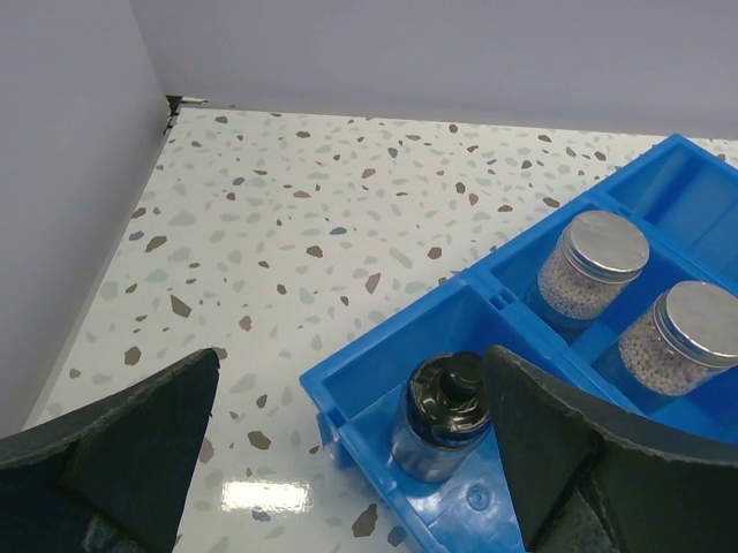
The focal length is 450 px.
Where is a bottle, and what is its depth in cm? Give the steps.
Pixel: (601, 252)
Opposite edges: (557, 242), (615, 298)
Apparent span = sqrt((615 - 557)**2 + (298 - 242)**2) = 81 px
Real span ~ 5.8 cm
Distance from the camera = focal length * real span / apparent span = 450 * 5.8 / 81 = 32.2 cm
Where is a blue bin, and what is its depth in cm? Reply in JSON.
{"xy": [677, 192], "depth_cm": 47.8}
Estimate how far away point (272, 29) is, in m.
0.569
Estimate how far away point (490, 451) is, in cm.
37.1
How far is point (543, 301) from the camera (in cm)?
35.6
